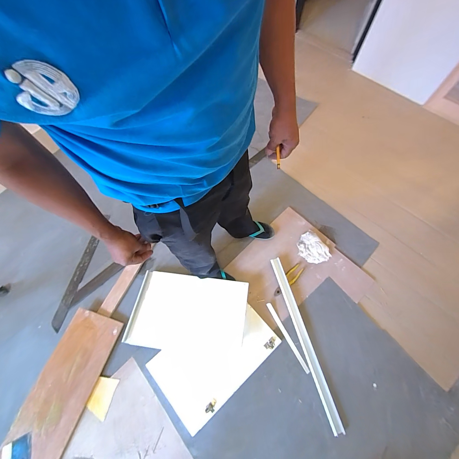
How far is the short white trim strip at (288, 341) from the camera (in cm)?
113.6
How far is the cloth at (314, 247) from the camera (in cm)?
130.0
